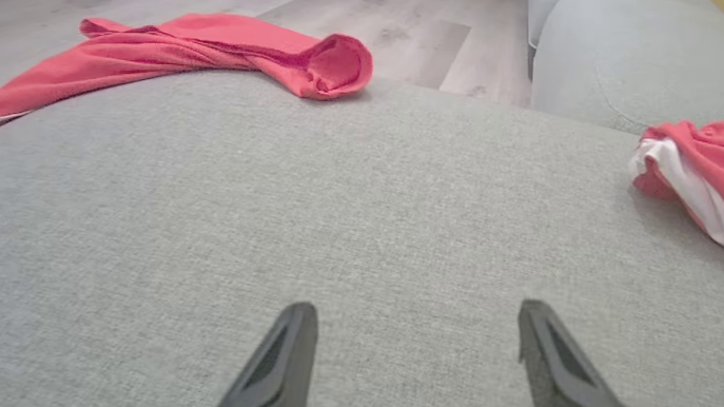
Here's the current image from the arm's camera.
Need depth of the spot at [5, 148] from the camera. 0.324 m
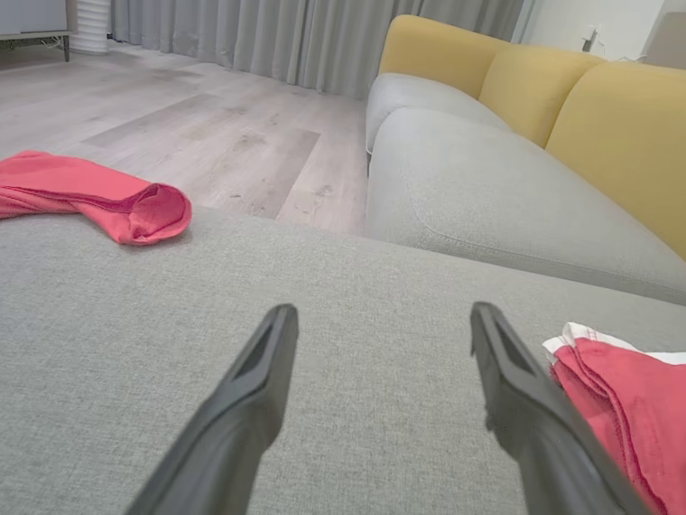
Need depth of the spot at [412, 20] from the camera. 2.668 m
